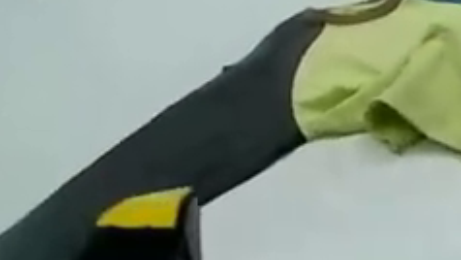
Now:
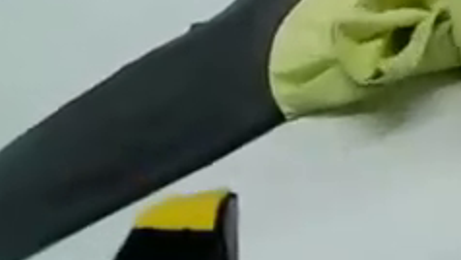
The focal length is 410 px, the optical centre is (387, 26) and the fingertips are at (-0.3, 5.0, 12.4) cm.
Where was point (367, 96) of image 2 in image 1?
[382, 116]
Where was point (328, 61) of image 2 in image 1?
[346, 88]
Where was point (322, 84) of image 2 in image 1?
[341, 109]
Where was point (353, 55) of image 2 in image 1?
[368, 81]
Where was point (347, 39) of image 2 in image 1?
[362, 68]
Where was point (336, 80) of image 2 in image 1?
[352, 105]
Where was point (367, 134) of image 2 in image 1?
[384, 149]
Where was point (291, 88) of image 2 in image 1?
[314, 115]
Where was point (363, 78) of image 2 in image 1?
[376, 101]
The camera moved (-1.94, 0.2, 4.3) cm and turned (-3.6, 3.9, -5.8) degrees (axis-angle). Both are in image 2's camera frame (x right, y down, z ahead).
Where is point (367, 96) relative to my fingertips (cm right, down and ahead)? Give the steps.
Match in image 1: (382, 116)
Lens distortion: small
Without the rotation = (382, 116) rotated by (3.6, -3.9, 5.8) degrees = (347, 87)
Parallax in x = 347 - 367 = -20 px
Pixels from centre = 347 - 387 = -40 px
Depth = (focal length × move right - pixels from centre × move ahead) / parallax = (410 × (-1.94) - (-40) × 4.3) / (-20) = (-795.4 - (-172)) / (-20) = -623.4 / (-20) = 31.2 cm
Right of the camera = (x - centre x) × depth / focal length = (367 - 387) × 31.2 / 410 = -1.5 cm
Down from the camera = (y - centre y) × depth / focal length = (96 - 26) × 31.2 / 410 = 5.3 cm
From the fingertips = (right, down, depth) - fingertips = (-1.5, 5.3, 31.2) - (-0.3, 5.0, 12.4) = (-1.2, 0.3, 18.8) cm
Is that point where the fingertips would close? no
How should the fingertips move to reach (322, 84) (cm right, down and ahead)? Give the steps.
Match in image 1: (341, 109)
Lens distortion: small
Without the rotation = (341, 109) rotated by (3.6, -3.9, 5.8) degrees = (306, 77)
Parallax in x = 306 - 322 = -16 px
Pixels from centre = 306 - 387 = -81 px
Depth = (focal length × move right - pixels from centre × move ahead) / parallax = (410 × (-1.94) - (-81) × 4.3) / (-16) = (-795.4 - (-348.3)) / (-16) = -447.1 / (-16) = 27.9 cm
Right of the camera = (x - centre x) × depth / focal length = (322 - 387) × 27.9 / 410 = -4.4 cm
Down from the camera = (y - centre y) × depth / focal length = (84 - 26) × 27.9 / 410 = 3.9 cm
From the fingertips = (right, down, depth) - fingertips = (-4.4, 3.9, 27.9) - (-0.3, 5.0, 12.4) = (-4.1, -1.1, 15.5) cm
Is that point where the fingertips would close? no
